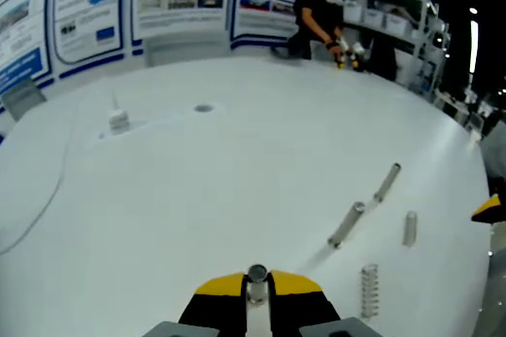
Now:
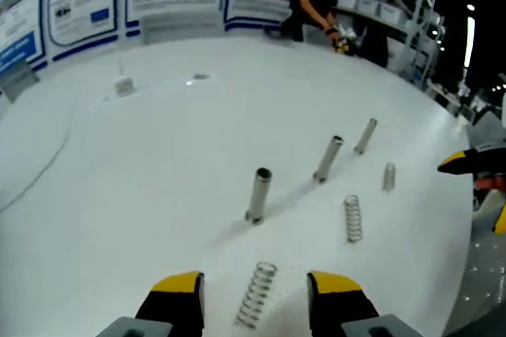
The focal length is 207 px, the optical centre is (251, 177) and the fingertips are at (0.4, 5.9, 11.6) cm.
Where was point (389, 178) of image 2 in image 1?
[411, 230]
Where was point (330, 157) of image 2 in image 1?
[350, 224]
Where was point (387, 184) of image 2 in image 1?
[408, 238]
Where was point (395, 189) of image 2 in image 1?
[416, 243]
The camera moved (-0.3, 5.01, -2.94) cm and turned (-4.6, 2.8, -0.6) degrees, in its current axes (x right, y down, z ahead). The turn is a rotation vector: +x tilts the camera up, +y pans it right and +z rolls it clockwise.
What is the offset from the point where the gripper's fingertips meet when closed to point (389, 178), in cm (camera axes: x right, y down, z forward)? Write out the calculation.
In image 1: (411, 230)
Lens distortion: too large to triangulate
Estimated depth ≈ 23.9 cm
Right of the camera ≈ 19.0 cm
Down from the camera ≈ 0.1 cm
Offset = (right, down, depth) - fingertips = (19.0, 0.1, 23.9) - (0.4, 5.9, 11.6) = (18.6, -5.8, 12.3) cm
Between the fingers? no
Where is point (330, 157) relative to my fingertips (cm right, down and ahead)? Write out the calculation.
In image 1: (350, 224)
Lens distortion: too large to triangulate
Estimated depth ≈ 20.4 cm
Right of the camera ≈ 8.2 cm
Down from the camera ≈ -2.1 cm
Offset = (right, down, depth) - fingertips = (8.2, -2.1, 20.4) - (0.4, 5.9, 11.6) = (7.8, -8.0, 8.8) cm
Between the fingers? no
